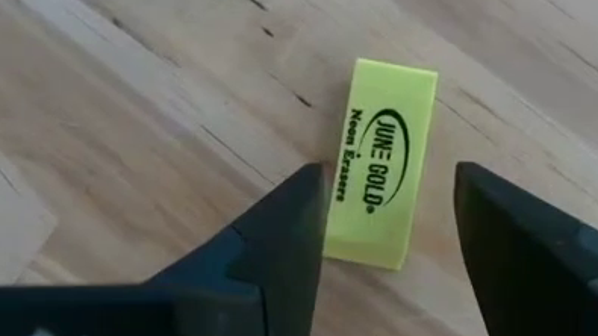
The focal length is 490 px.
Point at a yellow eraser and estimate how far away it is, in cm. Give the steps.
Pixel: (383, 147)
Opposite edges: (362, 262), (397, 66)
Apparent span = √((397 - 362)² + (262 - 66)²) = 199 px
Real span ≈ 4.7 cm
Depth = focal length × real span / apparent span = 490 × 4.7 / 199 = 11.6 cm
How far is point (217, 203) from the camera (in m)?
0.124
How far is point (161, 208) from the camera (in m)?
0.125
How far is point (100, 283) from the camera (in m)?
0.126
